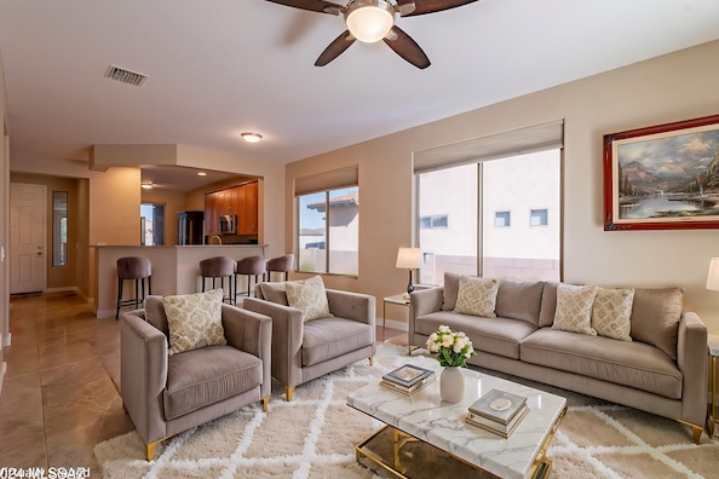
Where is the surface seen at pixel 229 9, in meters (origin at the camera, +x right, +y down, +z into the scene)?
(-0.83, -1.47, 2.24)

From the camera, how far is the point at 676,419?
2064 millimetres

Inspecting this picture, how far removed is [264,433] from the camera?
2.16 meters

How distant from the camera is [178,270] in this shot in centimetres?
554

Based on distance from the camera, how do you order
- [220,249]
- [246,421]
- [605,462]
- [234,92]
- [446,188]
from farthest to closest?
[220,249], [446,188], [234,92], [246,421], [605,462]

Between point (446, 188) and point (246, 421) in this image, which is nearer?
point (246, 421)

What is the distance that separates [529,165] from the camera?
3631 millimetres

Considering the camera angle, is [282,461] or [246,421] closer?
[282,461]

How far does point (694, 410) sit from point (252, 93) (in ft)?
13.8

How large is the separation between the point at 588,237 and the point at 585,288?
54cm

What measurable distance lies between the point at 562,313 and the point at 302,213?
468 cm

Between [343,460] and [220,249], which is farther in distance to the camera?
[220,249]

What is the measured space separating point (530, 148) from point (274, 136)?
10.9 feet

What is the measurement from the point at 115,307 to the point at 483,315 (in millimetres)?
5257

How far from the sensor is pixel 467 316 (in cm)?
333

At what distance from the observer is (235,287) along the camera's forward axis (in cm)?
589

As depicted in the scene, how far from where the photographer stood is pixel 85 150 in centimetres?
555

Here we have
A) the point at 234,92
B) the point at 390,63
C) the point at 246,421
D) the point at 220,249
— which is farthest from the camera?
the point at 220,249

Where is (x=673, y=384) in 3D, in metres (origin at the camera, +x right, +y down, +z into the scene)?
(1.89, 0.87, 2.06)

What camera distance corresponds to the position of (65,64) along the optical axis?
2.94 meters

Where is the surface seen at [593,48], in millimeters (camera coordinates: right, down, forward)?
(1816, -1476, 2664)

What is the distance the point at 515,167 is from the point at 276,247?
4.45 metres

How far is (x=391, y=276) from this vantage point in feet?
15.4
